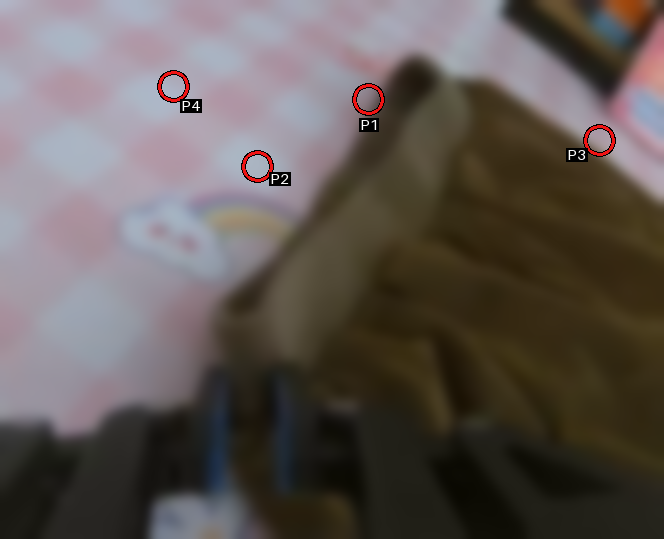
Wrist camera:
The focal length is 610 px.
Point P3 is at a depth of 456 mm.
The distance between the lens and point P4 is 258 mm.
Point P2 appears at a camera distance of 252 mm.
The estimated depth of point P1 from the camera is 324 mm.
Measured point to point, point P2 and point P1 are 101 mm apart.
